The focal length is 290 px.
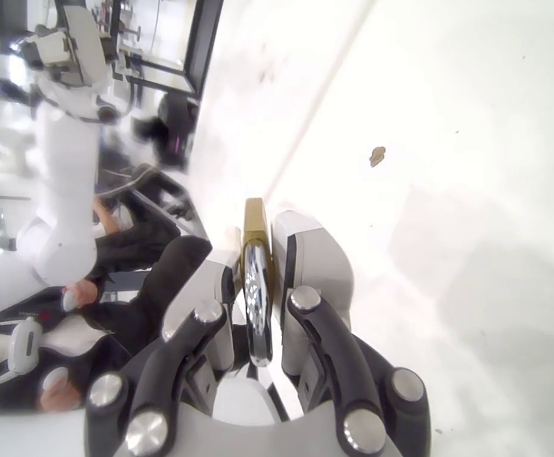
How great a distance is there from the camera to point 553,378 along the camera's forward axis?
115 millimetres

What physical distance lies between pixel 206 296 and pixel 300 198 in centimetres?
19.3

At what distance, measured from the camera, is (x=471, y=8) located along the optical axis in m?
0.150

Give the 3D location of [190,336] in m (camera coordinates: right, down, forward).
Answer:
(-0.024, 0.030, 0.079)

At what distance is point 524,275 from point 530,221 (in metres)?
0.024

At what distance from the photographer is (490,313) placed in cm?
13.9

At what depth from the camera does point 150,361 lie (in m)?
0.072

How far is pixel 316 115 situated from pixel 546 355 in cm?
22.3

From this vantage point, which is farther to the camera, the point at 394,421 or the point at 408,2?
the point at 408,2

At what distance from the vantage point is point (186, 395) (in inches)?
2.79

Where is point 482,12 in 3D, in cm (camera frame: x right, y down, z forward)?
(10.7, -11.2, 14.5)

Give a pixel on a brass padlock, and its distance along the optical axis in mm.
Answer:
(253, 214), 117 mm

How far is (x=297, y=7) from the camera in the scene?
0.282m

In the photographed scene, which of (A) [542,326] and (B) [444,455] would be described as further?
(B) [444,455]

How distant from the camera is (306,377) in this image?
8.6 cm

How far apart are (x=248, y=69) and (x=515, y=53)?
0.998 feet

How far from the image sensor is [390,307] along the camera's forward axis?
7.38 inches

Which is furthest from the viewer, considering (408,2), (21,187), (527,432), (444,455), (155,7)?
(21,187)
